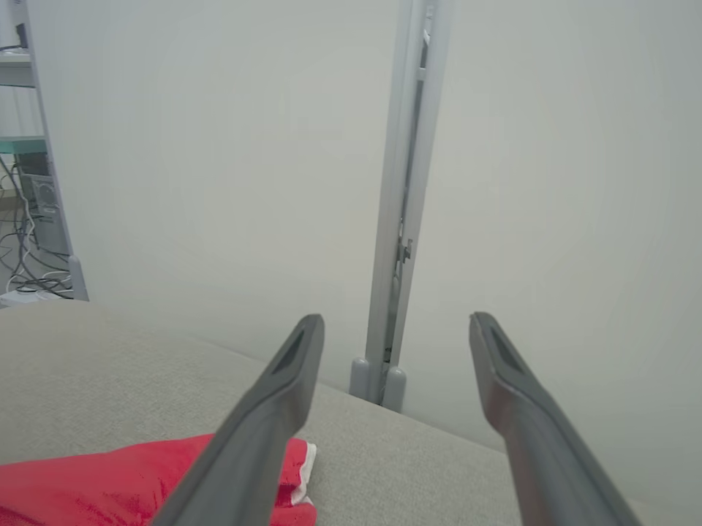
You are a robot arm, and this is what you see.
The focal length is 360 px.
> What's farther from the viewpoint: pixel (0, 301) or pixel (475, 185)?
pixel (0, 301)
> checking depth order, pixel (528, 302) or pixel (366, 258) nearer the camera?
pixel (528, 302)
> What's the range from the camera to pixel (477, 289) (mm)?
566
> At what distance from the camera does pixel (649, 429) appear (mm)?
477
